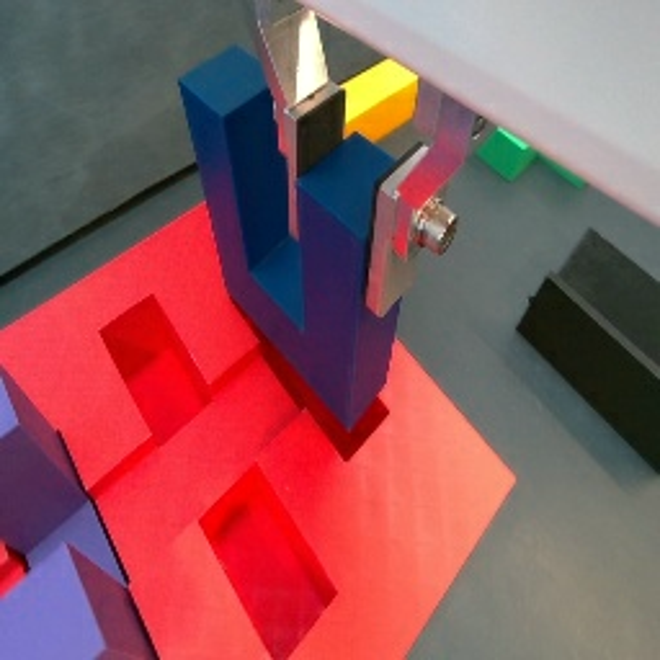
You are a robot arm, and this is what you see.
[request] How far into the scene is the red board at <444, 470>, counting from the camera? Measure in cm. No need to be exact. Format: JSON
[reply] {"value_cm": 21}
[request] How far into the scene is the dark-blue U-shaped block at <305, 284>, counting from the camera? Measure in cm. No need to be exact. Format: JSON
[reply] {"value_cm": 16}
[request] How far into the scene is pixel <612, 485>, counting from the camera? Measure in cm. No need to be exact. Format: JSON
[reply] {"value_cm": 27}
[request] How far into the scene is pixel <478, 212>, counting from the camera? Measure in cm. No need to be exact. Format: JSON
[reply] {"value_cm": 38}
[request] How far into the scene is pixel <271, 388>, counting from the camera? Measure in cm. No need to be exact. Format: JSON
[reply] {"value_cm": 23}
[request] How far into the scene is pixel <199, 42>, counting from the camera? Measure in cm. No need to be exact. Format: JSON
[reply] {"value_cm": 36}
